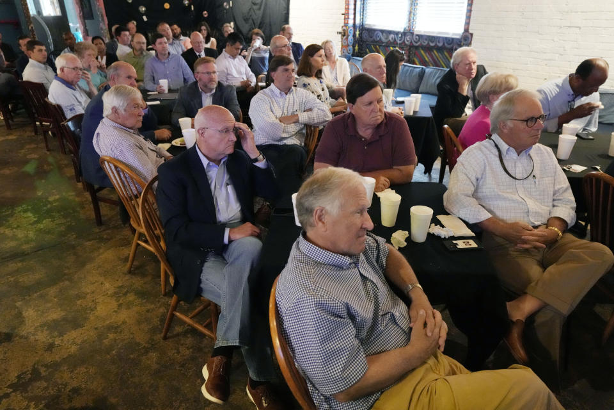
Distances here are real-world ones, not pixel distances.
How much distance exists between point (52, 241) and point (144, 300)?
49.8 inches

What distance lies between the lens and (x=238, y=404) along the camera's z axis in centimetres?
181

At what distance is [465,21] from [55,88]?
5.61m

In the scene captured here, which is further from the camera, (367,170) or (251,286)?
(367,170)

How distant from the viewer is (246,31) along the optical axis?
1006 cm

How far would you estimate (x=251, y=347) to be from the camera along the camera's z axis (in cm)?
170

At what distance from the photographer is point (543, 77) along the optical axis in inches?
202

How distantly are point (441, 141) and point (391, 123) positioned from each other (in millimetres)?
2094

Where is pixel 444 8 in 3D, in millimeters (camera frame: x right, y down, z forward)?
(2240, -3211, 6387)

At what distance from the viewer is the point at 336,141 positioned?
2.34 m

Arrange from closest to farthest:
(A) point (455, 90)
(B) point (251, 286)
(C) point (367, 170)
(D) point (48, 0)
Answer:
(B) point (251, 286) → (C) point (367, 170) → (A) point (455, 90) → (D) point (48, 0)

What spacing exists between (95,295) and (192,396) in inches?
44.4

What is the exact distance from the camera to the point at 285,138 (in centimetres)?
335

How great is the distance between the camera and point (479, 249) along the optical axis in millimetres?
1519

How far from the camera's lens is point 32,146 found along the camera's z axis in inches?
216

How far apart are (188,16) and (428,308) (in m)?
10.6

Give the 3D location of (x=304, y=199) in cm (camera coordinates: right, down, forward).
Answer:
(-1, -2, 121)

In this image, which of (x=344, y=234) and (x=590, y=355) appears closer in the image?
(x=344, y=234)

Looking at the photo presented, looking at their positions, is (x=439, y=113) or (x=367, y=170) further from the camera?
(x=439, y=113)

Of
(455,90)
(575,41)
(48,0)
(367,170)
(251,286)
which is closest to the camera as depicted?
(251,286)

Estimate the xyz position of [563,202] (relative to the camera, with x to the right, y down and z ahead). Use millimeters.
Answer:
(1280, -14, 1954)

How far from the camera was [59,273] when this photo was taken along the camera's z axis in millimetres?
2771

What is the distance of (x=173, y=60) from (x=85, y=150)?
2716mm
